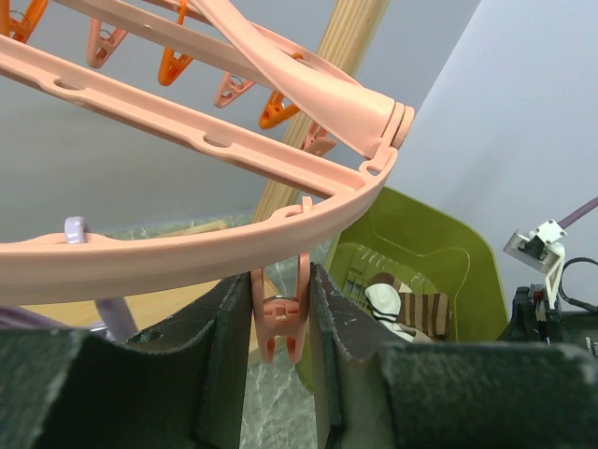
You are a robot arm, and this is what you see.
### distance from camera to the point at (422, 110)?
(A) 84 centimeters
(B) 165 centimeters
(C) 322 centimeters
A

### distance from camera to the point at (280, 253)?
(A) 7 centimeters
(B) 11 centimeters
B

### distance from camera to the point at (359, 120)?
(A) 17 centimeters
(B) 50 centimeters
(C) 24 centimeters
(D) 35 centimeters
A

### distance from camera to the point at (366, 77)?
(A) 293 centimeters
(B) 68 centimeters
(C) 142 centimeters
B

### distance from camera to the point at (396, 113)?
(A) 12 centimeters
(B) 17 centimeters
B

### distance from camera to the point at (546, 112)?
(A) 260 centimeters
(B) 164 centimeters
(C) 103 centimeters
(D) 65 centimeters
D

